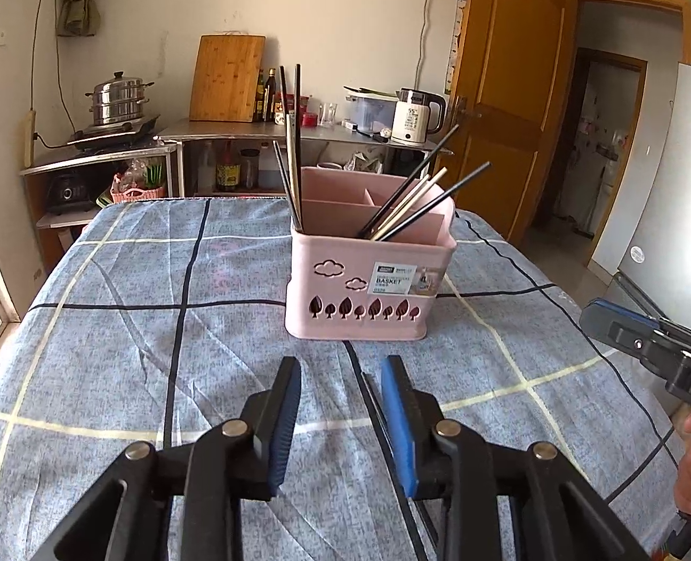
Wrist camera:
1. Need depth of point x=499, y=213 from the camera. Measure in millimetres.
1688 millimetres.
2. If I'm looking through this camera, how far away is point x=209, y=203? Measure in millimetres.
522 millimetres.
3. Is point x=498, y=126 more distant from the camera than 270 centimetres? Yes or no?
No.
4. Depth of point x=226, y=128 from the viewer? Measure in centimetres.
115.3 centimetres.
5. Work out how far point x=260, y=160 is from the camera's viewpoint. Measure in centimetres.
141.2 centimetres.
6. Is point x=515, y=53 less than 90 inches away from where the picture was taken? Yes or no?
Yes.
